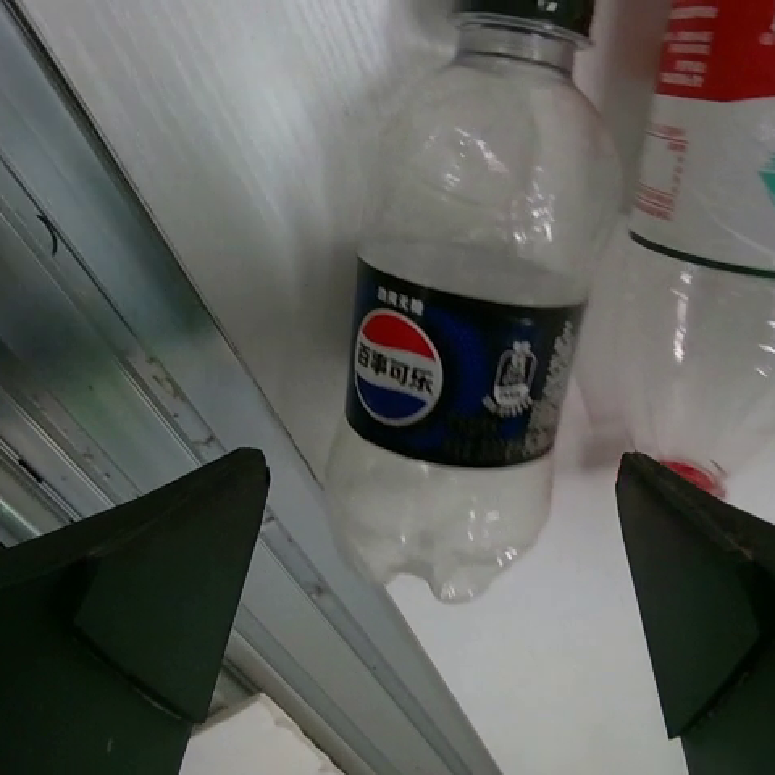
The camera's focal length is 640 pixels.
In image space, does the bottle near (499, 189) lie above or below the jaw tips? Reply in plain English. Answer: The bottle near (499, 189) appears above the jaw tips in the photo.
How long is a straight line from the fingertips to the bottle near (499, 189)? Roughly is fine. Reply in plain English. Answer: 63 millimeters in a straight line.
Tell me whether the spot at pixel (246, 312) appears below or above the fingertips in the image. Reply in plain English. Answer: The spot at pixel (246, 312) appears above the fingertips in the image.
